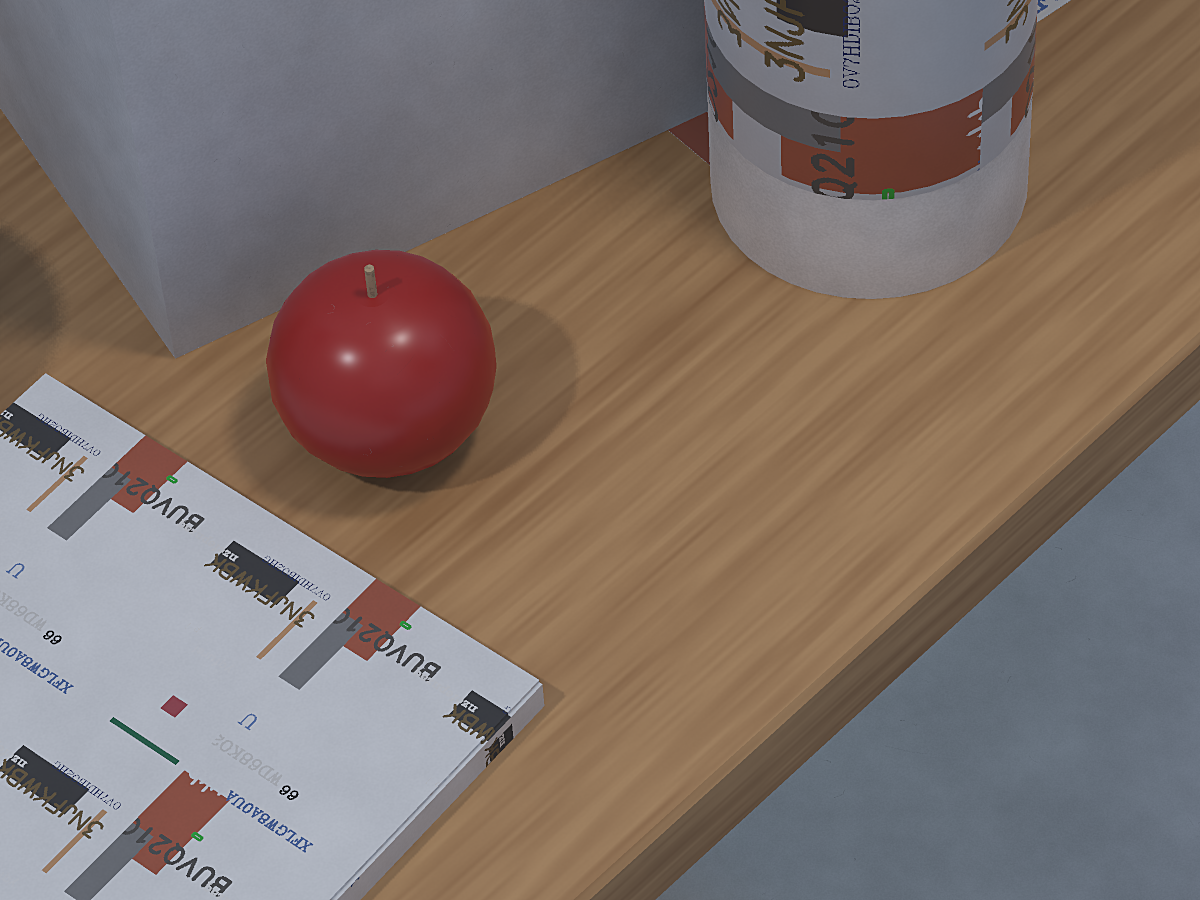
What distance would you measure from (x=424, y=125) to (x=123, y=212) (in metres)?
0.083

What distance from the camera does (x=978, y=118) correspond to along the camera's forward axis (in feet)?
3.633

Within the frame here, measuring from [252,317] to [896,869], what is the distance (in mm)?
771

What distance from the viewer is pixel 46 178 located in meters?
1.191

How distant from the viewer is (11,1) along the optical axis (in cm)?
113.6

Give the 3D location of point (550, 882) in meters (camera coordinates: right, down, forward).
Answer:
(-0.012, 0.106, 1.037)

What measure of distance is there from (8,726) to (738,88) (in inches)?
9.91

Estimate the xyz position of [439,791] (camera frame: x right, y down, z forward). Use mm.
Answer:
(-39, 84, 1044)

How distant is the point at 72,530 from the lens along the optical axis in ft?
3.605

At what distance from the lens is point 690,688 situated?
1.072m

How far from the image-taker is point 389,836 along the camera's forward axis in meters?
1.035

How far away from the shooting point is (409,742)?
1052 millimetres

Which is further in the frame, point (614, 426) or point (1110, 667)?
point (1110, 667)

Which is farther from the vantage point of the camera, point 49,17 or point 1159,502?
point 1159,502

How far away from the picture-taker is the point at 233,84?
1.085m

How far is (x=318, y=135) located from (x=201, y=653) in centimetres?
14.3

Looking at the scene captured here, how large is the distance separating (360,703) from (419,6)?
0.603 ft

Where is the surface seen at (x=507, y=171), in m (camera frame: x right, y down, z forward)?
(-0.025, -0.077, 1.167)

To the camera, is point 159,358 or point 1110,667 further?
point 1110,667

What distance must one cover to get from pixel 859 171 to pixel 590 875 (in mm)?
204

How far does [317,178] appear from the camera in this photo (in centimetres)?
112.7
